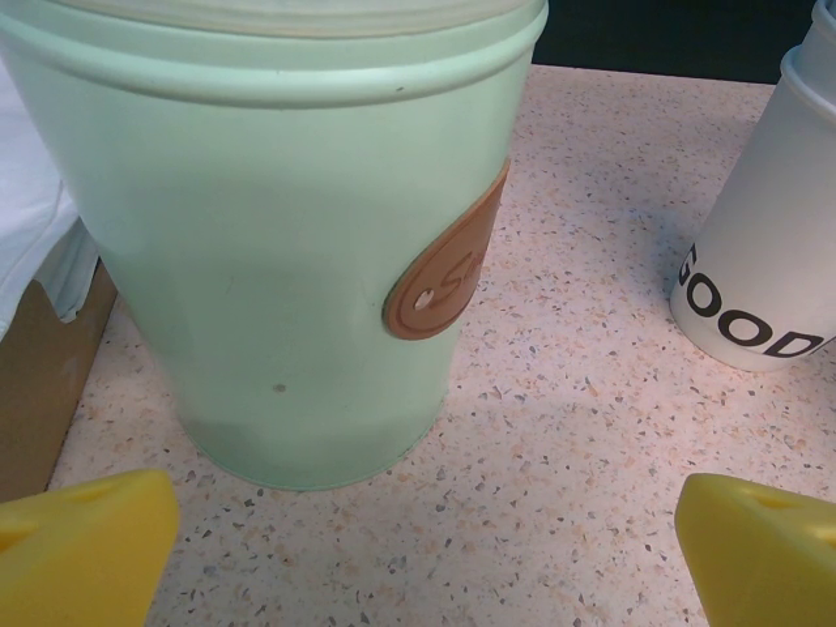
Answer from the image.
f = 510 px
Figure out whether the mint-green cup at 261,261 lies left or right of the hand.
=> Left.
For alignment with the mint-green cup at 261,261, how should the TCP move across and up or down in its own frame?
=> Left 30 mm and up 39 mm.
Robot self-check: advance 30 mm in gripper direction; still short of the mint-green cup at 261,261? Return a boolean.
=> False
